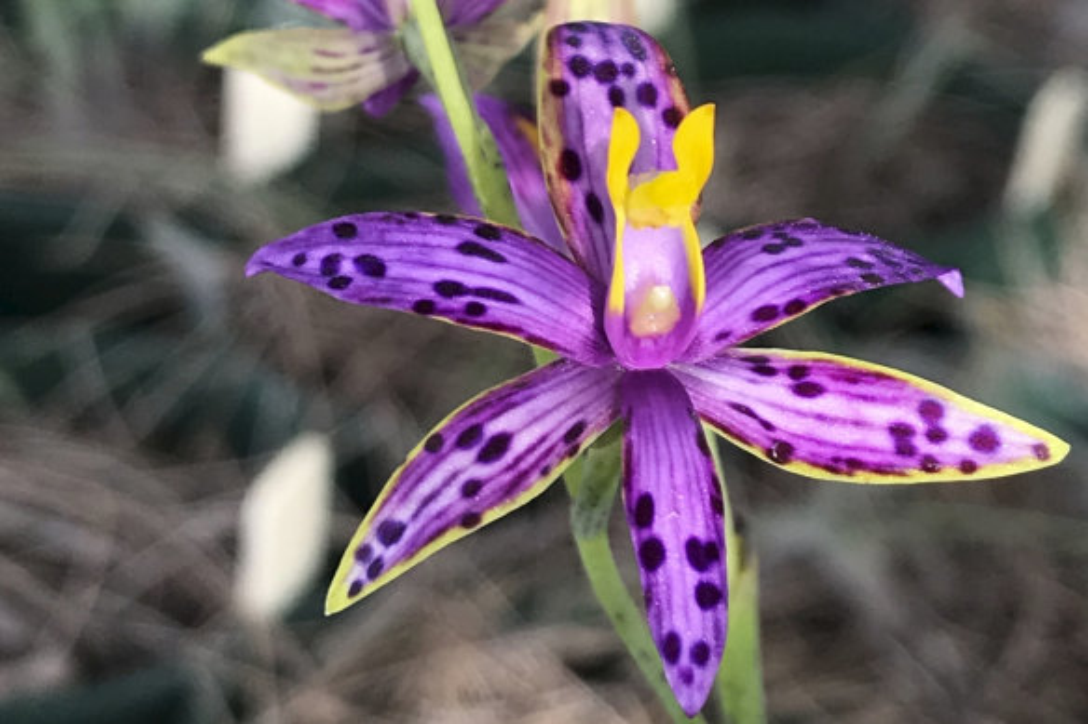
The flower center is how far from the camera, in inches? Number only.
4.6
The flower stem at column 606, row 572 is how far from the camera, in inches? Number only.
4.8
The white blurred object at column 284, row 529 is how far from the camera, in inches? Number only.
6.4
